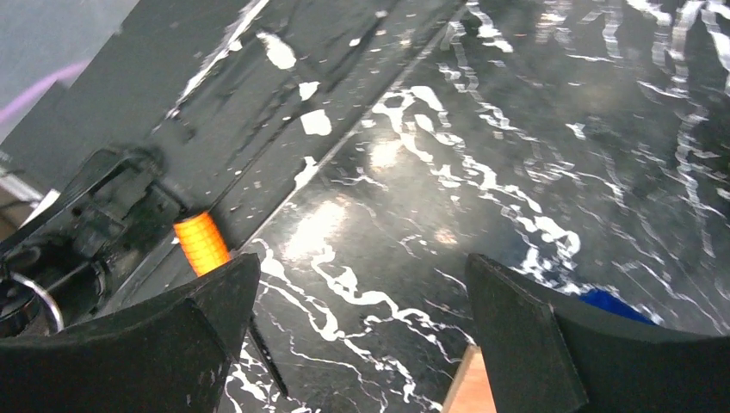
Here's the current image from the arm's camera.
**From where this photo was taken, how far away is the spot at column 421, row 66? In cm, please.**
About 27.1 cm from the camera.

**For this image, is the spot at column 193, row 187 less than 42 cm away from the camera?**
Yes

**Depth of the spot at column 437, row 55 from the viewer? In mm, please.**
It's 271 mm away.

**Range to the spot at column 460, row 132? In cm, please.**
Depth: 28.9 cm.

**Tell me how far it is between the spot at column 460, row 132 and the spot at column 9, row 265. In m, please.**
Straight line: 0.300 m.

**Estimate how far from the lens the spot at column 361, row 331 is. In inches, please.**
Roughly 12.8 in from the viewpoint.

